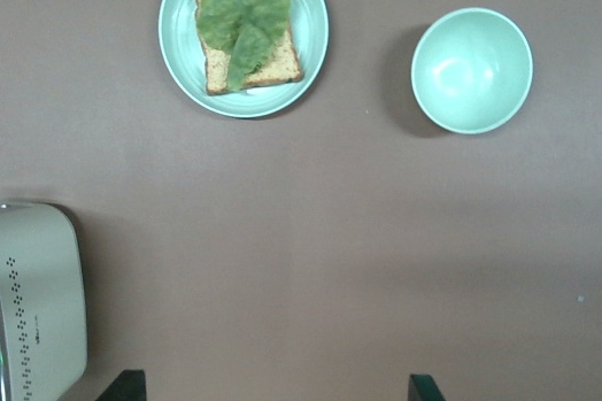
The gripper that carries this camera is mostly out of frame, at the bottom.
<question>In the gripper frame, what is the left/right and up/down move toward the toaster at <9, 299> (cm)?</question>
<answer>left 28.3 cm / down 3.0 cm</answer>
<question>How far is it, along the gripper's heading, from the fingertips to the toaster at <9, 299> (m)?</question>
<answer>around 0.271 m</answer>
